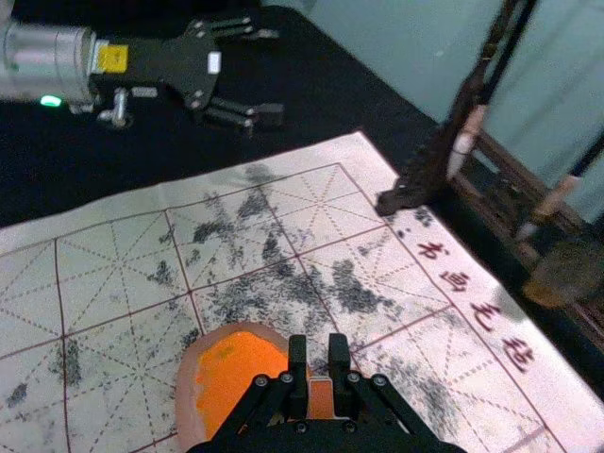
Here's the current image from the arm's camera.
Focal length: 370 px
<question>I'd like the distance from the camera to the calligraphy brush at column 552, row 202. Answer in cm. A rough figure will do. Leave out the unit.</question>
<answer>23</answer>
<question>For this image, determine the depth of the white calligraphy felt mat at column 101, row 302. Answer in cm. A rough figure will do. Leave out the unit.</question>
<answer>30</answer>
